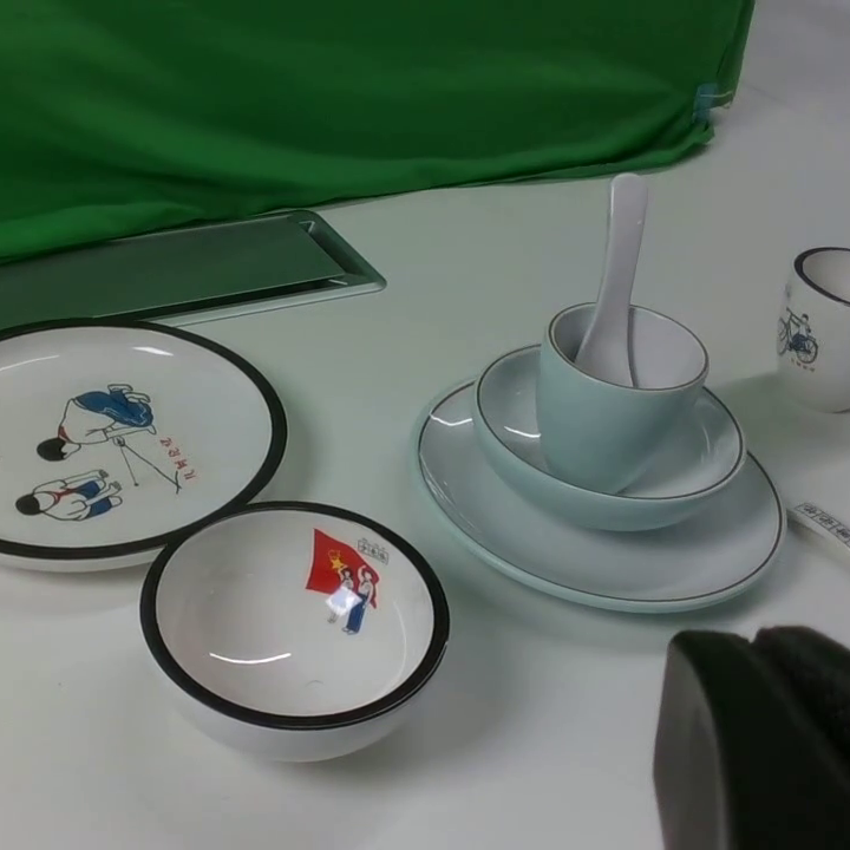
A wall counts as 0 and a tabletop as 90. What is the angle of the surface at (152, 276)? 90 degrees.
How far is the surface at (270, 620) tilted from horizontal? 25 degrees.
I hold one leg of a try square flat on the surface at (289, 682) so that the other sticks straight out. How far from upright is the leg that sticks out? 6 degrees.
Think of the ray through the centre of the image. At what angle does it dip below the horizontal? 36 degrees.
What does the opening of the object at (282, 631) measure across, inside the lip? 4 in.
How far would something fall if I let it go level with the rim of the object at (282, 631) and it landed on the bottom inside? 2 in.
